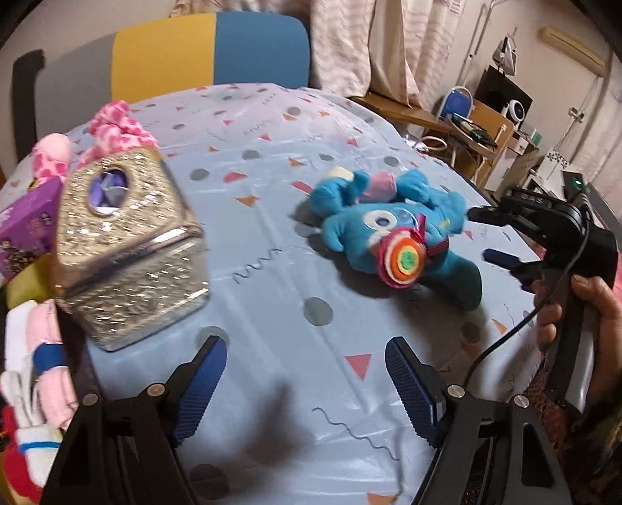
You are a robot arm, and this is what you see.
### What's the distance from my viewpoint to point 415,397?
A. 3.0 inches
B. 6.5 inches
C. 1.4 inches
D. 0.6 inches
A

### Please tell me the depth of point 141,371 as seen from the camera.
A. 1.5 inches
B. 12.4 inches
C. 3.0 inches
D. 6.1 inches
D

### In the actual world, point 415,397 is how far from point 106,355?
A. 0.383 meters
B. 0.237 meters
B

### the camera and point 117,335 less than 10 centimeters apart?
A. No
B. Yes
A

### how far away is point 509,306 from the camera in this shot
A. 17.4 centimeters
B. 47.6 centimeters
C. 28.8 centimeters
C

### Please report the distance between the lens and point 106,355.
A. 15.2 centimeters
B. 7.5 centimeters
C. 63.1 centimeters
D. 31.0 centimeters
A

